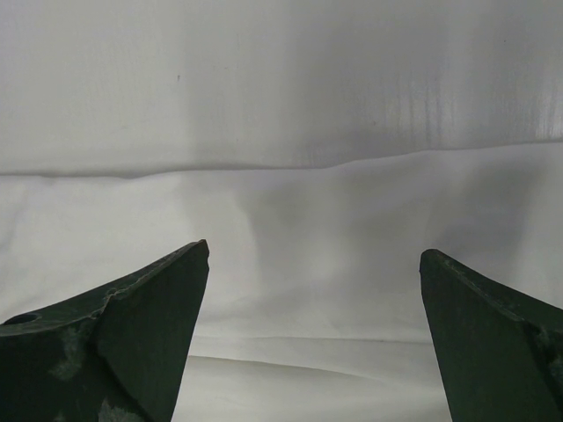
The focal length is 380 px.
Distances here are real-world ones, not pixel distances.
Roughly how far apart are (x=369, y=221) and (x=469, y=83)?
0.067m

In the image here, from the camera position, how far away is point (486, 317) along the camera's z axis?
3.40 inches

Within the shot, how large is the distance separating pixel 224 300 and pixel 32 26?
186mm

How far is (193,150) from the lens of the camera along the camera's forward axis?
19.6 cm

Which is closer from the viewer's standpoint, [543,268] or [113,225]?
[543,268]

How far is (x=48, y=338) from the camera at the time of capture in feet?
0.219

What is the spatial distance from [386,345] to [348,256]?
0.046 m

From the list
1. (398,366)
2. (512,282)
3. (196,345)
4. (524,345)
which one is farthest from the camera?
(196,345)

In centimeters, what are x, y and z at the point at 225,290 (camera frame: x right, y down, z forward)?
(-2.9, 4.3, 20.8)

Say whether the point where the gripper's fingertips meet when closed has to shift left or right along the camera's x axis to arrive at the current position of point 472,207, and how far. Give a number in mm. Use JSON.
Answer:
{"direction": "right", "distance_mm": 63}

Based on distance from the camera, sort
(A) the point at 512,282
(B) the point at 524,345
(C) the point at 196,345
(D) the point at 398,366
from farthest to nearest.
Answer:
(C) the point at 196,345 → (D) the point at 398,366 → (A) the point at 512,282 → (B) the point at 524,345

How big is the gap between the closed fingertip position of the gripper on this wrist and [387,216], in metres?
0.038

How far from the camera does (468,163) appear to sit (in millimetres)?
139

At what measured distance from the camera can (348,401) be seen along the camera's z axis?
0.622 feet

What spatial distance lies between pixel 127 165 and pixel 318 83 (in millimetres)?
120

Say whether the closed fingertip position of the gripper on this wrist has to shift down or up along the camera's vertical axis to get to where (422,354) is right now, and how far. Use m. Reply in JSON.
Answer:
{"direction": "down", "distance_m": 0.048}

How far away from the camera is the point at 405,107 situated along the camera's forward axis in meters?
0.145

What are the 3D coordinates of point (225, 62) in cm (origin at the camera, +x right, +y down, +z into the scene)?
(-2.5, -6.7, 17.6)

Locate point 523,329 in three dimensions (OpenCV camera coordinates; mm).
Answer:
(48, 23, 70)

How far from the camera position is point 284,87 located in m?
0.166

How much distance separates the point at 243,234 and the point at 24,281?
0.191m

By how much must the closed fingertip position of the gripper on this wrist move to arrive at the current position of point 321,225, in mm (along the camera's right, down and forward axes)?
(6, -11, 25)

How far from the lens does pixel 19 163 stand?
10.17 inches

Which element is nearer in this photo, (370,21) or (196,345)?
(370,21)

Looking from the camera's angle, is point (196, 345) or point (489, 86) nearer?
point (489, 86)

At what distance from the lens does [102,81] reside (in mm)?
211

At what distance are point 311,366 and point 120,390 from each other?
0.124m
